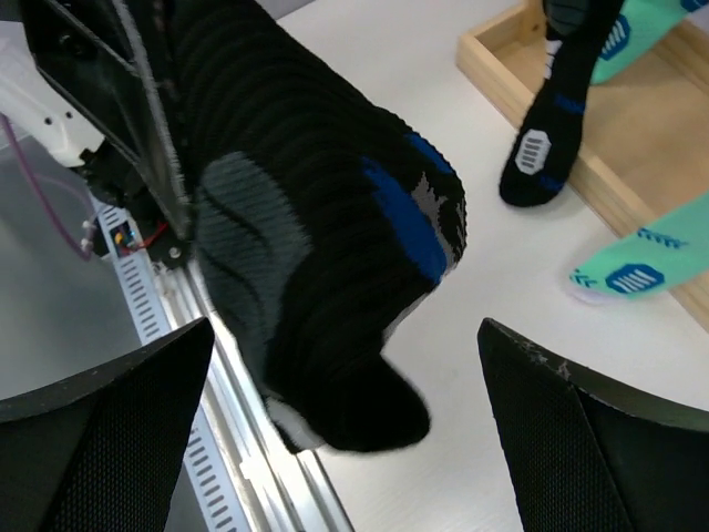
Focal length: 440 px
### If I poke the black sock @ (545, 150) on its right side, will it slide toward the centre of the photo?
yes

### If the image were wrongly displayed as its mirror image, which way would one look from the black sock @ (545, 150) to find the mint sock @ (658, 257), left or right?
left

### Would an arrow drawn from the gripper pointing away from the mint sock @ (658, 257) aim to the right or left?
left

